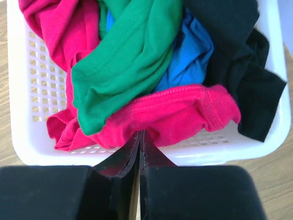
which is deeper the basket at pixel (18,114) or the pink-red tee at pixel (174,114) The basket.
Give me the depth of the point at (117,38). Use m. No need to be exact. 0.16 metres.
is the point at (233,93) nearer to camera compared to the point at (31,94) Yes.
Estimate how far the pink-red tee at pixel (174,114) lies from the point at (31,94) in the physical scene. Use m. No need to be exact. 0.15 metres.
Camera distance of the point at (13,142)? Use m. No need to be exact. 0.17 metres.
